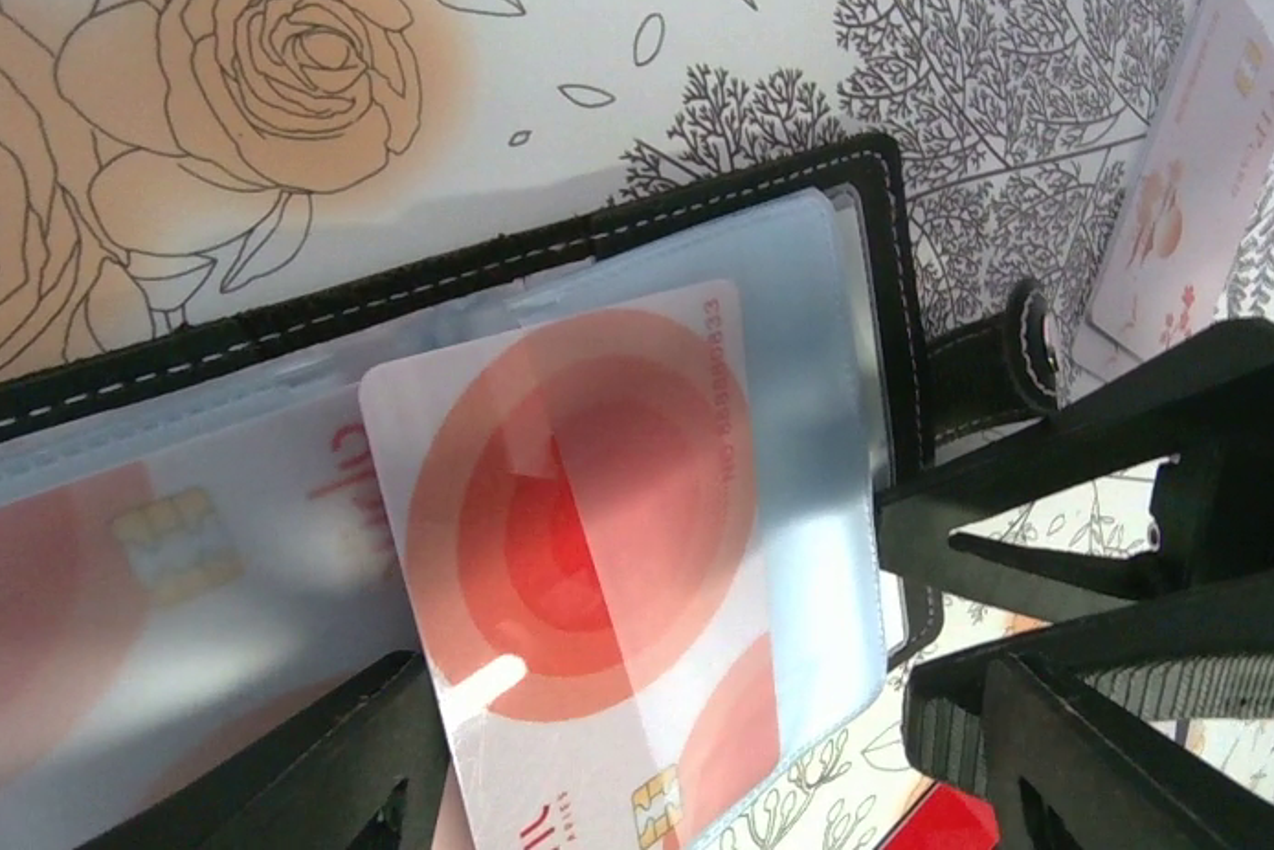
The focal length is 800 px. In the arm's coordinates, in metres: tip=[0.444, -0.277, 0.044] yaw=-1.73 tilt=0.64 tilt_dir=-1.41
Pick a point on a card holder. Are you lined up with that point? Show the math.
Card holder: pixel (212, 382)
Where the gripper would land if lowered vertically: (641, 630)
Error right in the picture: about -0.045 m
Error up in the picture: about 0.039 m
Picture right, in the arm's axes = (cos(yaw), sin(yaw)) = (cos(-1.73), sin(-1.73)) = (-0.159, -0.987)
Picture up, in the arm's axes = (-sin(yaw), cos(yaw)) = (0.987, -0.159)
Move = error right * picture right + error up * picture up = -0.045 * (-0.159, -0.987) + 0.039 * (0.987, -0.159) = (0.046, 0.038) m
Target = tip + move = (0.444, -0.277) + (0.046, 0.038) = (0.490, -0.239) m
Distance to move = sqrt(0.046^2 + 0.038^2) = 0.060 m
Lined up (within 0.02 m)? 0.060 >= 0.02, so no
